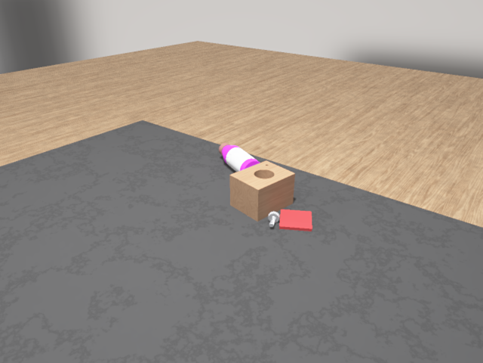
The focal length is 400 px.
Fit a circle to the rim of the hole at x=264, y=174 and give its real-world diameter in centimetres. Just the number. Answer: 3.7
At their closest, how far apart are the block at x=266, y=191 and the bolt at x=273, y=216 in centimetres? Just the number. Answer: 0.9
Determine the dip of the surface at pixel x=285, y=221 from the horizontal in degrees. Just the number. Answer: 0
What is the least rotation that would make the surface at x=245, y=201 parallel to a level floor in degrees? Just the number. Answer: 90
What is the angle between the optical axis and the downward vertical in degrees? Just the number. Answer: 62
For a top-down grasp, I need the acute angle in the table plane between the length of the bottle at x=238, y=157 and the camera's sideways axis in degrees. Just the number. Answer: 62
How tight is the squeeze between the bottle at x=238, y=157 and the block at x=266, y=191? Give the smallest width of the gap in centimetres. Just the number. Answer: 4.4
